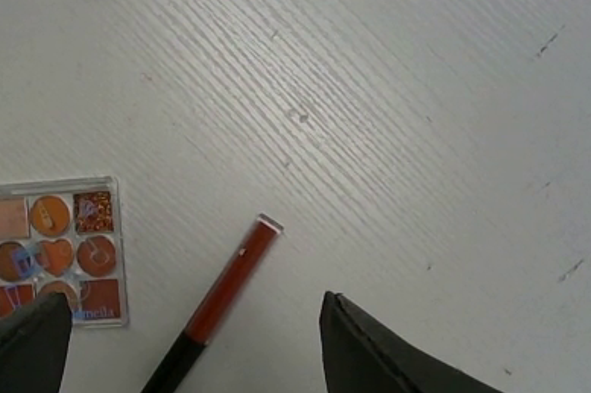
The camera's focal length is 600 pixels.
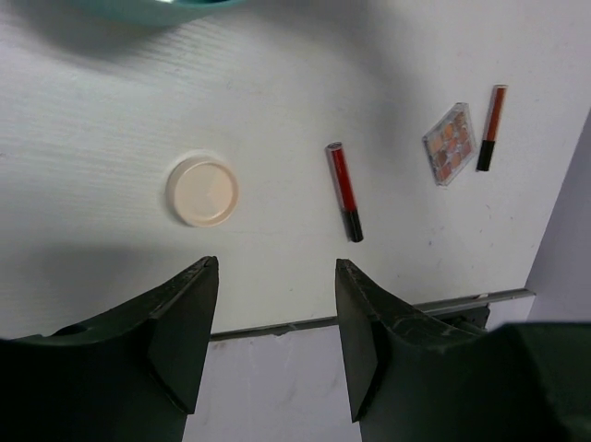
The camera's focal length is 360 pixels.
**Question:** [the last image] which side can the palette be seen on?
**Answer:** right

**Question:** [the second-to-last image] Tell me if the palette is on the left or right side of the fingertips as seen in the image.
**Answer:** left

